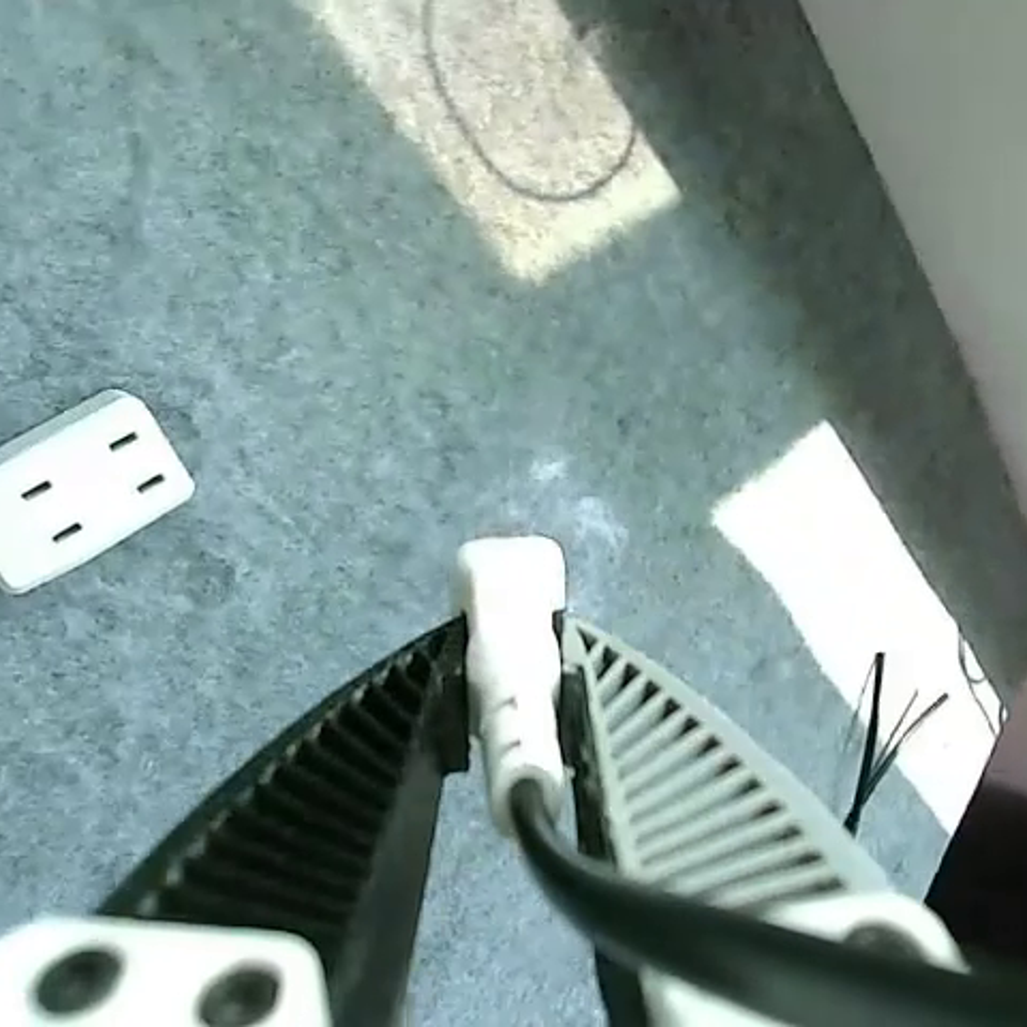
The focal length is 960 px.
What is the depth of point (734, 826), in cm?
9.1
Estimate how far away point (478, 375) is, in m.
0.318
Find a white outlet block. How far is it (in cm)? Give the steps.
Pixel: (65, 491)
Opposite edges: (13, 440), (85, 561)
Apparent span = sqrt((85 - 13)**2 + (561 - 440)**2) = 141 px
True span ~ 3.2 cm
Distance = focal length * true span / apparent span = 960 * 3.2 / 141 = 21.8 cm
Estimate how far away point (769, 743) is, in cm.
46.0
